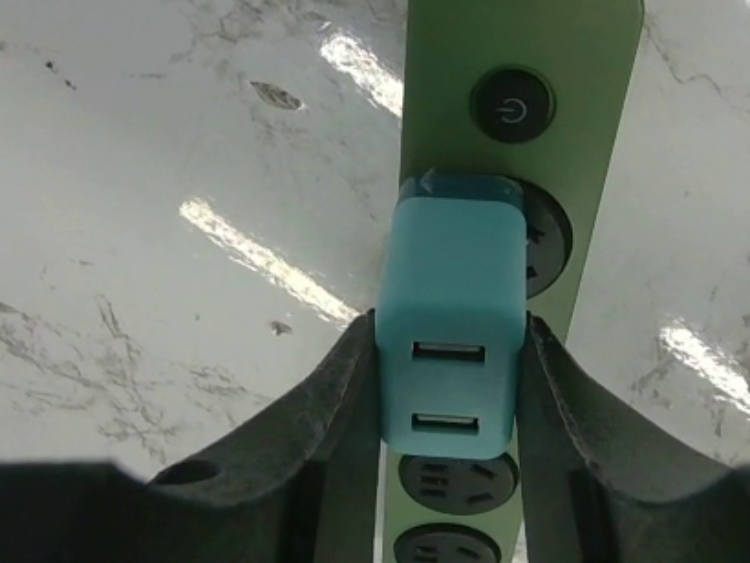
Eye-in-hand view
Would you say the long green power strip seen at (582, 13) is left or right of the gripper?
Right.
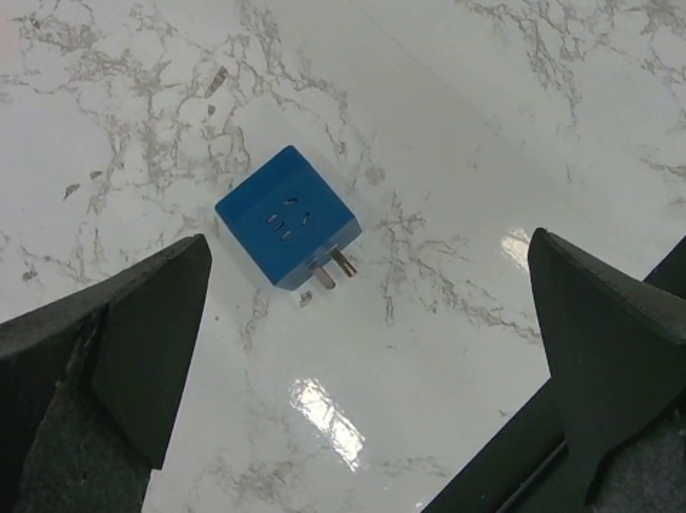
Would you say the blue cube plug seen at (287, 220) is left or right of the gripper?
Left.
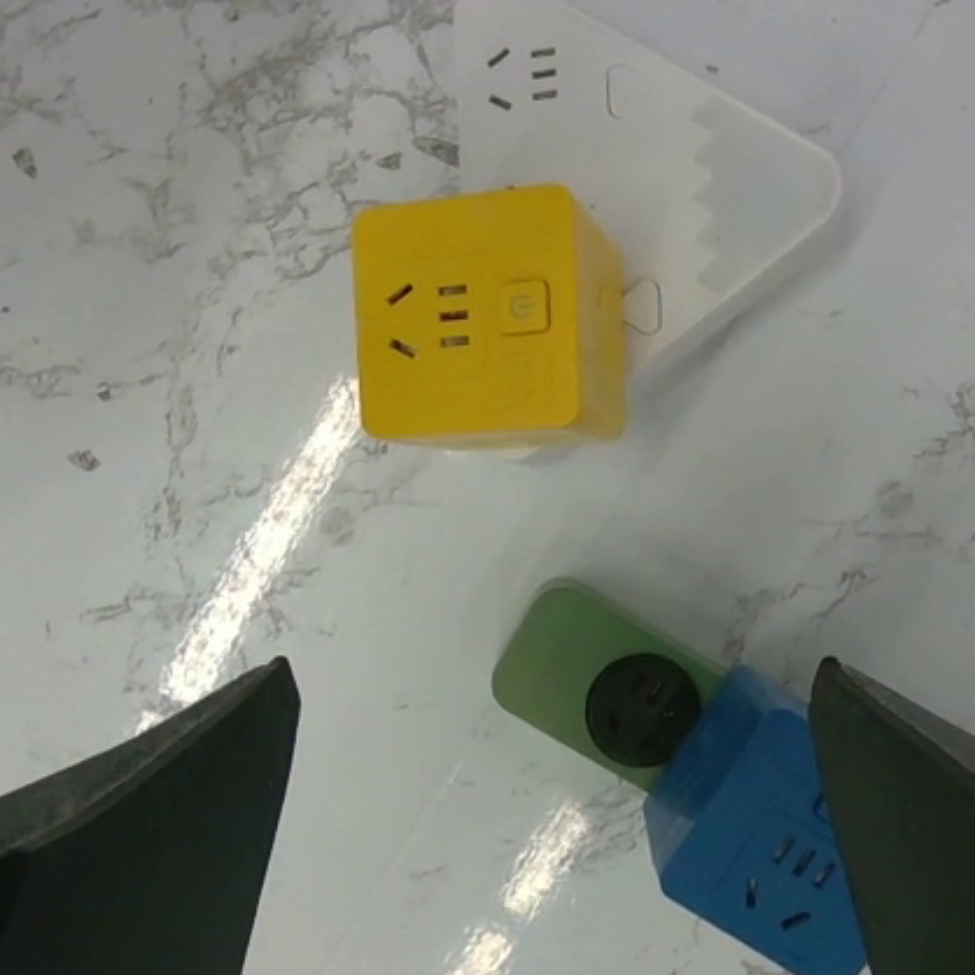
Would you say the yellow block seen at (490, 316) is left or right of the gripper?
Left.
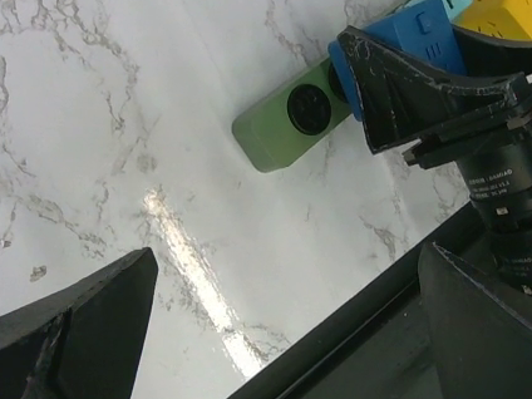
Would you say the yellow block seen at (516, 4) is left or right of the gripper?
Right.
